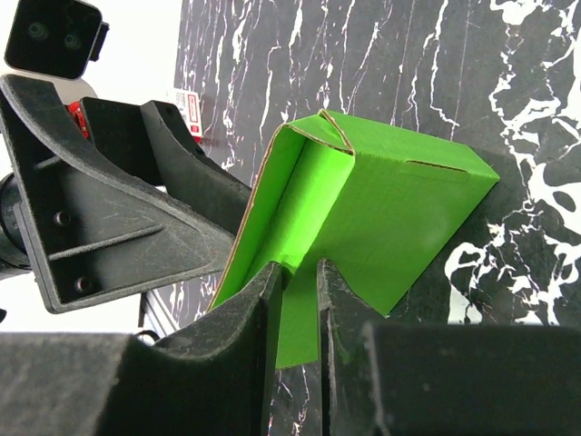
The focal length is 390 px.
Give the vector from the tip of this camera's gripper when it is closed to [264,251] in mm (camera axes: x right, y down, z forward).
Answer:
(-13, -6, 4)

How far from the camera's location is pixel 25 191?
16.6cm

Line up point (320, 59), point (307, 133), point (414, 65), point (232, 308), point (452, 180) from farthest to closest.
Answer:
point (320, 59) > point (414, 65) > point (452, 180) > point (307, 133) > point (232, 308)

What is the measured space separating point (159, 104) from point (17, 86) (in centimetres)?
8.0

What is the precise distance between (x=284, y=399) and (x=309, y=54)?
258 mm

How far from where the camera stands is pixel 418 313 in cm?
18.9

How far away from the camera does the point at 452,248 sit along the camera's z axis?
174mm

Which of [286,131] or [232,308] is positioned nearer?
[232,308]

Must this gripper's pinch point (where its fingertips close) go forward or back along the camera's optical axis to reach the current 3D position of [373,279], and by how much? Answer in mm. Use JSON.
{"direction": "forward", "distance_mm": 21}

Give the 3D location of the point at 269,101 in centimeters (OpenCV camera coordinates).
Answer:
(-1.8, -10.1, 34.4)

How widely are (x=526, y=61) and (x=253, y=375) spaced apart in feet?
0.51

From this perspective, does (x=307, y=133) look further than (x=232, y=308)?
Yes

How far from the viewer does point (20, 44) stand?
19.9 centimetres

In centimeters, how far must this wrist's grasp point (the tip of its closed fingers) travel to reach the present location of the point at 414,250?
5.4

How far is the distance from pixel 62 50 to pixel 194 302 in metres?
0.34

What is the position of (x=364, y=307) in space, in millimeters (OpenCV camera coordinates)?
(18, 22, 94)

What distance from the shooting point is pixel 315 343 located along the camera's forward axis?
17.8 cm

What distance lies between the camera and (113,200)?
0.17 m

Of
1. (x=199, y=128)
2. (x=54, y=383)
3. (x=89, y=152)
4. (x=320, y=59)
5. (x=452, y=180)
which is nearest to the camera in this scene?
(x=54, y=383)

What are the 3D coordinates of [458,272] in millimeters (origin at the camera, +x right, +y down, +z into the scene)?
(75, 24, 170)

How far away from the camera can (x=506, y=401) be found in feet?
0.09

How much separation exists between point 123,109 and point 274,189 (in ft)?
0.44

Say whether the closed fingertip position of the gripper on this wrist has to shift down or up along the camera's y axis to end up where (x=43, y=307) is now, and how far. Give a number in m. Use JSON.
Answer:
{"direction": "down", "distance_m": 0.123}

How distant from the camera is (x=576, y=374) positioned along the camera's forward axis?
0.03m

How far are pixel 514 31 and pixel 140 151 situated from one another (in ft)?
0.65

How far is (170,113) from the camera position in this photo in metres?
0.24

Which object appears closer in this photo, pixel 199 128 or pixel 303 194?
pixel 303 194
